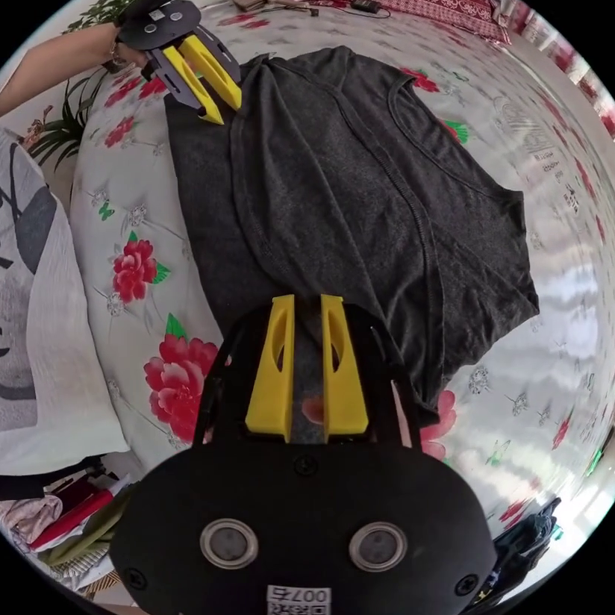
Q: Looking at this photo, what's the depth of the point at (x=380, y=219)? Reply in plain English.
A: Depth: 204mm.
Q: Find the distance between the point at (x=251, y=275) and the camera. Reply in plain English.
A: Looks like 195mm.
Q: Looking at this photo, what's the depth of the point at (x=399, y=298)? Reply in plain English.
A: Maybe 204mm.
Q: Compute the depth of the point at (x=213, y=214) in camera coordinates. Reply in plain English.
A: 199mm.
